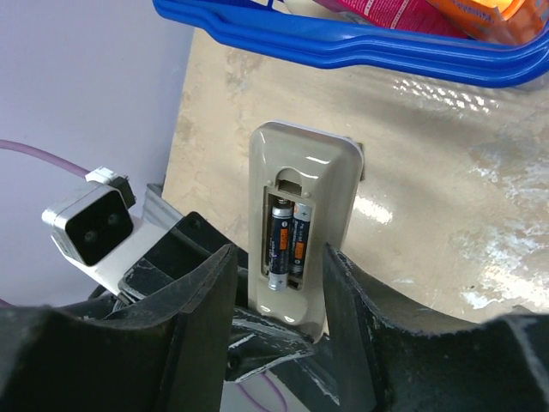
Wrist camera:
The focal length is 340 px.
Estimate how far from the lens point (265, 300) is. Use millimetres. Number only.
189
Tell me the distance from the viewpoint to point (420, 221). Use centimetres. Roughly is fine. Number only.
35
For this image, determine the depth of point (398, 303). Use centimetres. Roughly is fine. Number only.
8
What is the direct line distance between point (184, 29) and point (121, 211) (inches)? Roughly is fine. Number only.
19
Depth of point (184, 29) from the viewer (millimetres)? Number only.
586
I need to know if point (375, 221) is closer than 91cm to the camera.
yes
